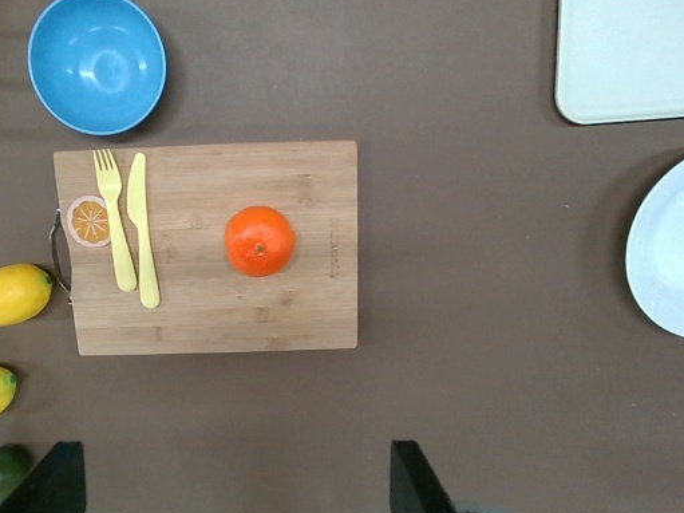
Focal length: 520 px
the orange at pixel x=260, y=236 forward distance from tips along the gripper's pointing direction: 36.5 centimetres
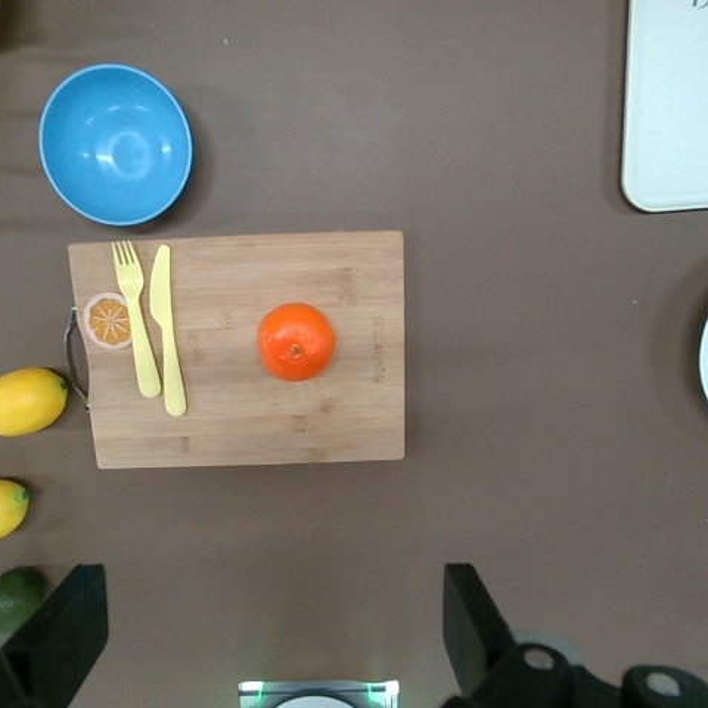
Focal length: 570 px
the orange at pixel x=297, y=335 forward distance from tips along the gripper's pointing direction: 36.5 centimetres
